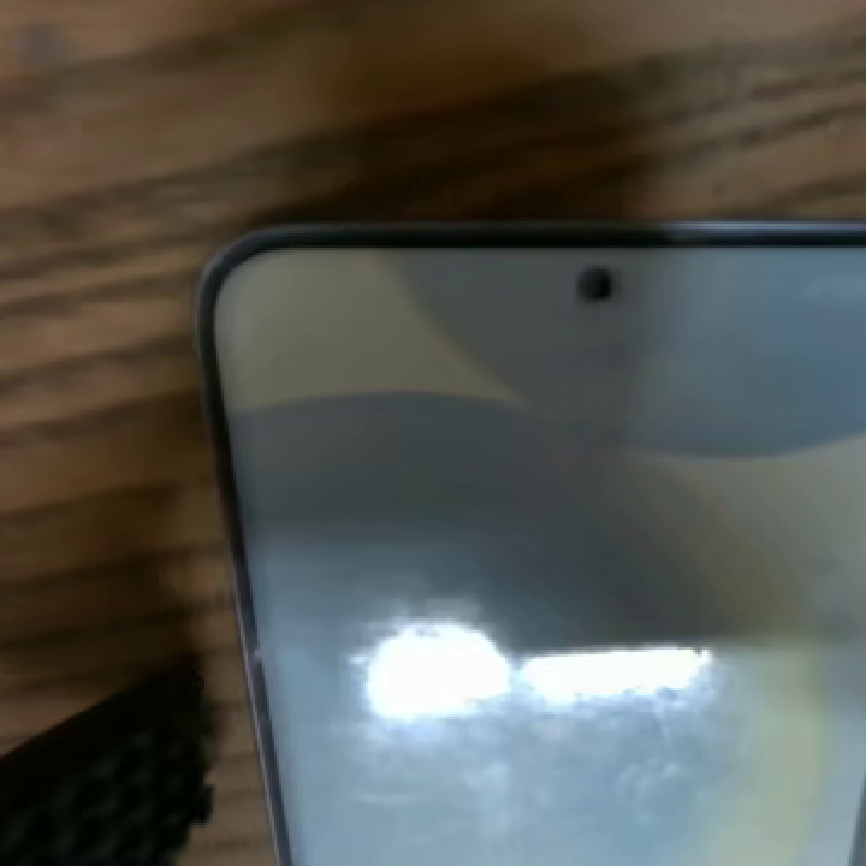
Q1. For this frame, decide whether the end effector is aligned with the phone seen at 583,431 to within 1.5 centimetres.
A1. no

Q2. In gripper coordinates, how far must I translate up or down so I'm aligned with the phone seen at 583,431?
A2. up by 3.4 centimetres

